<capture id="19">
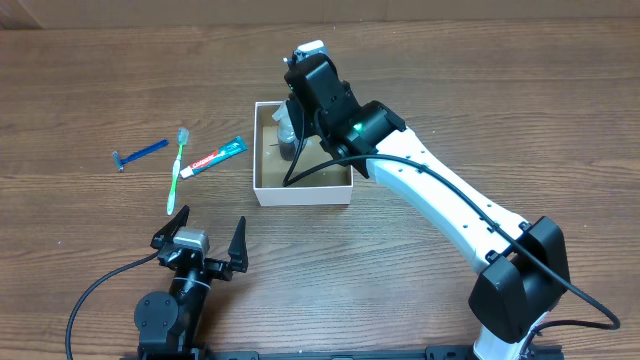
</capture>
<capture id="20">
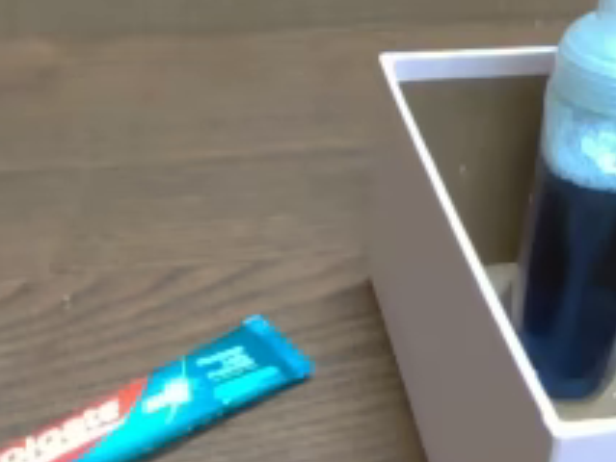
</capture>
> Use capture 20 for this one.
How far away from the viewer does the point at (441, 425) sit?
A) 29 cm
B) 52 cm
A
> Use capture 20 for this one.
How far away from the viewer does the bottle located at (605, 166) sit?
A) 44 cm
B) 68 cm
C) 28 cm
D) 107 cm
C
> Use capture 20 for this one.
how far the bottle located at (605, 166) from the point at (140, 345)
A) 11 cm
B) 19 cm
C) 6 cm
B
